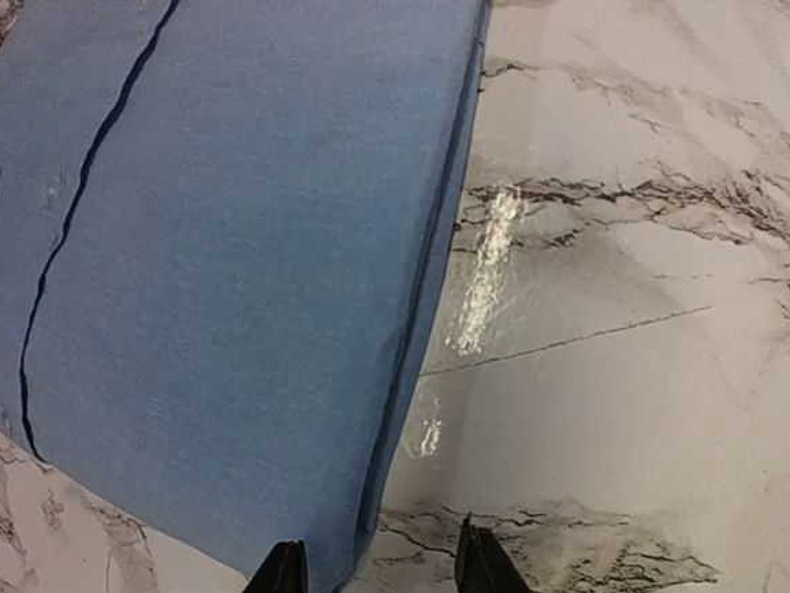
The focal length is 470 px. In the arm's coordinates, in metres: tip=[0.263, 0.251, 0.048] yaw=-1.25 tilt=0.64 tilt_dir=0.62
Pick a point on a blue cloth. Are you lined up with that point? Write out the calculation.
Blue cloth: pixel (192, 293)
Going straight down, the gripper lands at: (397, 518)
Offset right in the picture ≈ -0.067 m
Offset up in the picture ≈ 0.071 m
Picture right, in the arm's axes = (cos(yaw), sin(yaw)) = (cos(-1.25), sin(-1.25)) = (0.315, -0.949)
Picture up, in the arm's axes = (-sin(yaw), cos(yaw)) = (0.949, 0.315)
Move = offset right * picture right + offset up * picture up = -0.067 * (0.315, -0.949) + 0.071 * (0.949, 0.315) = (0.046, 0.086) m
Goal = tip + move = (0.263, 0.251) + (0.046, 0.086) = (0.309, 0.337) m
Distance to move = sqrt(0.046^2 + 0.086^2) = 0.098 m
Lined up (within 0.02 m)? 0.098 >= 0.02, so no
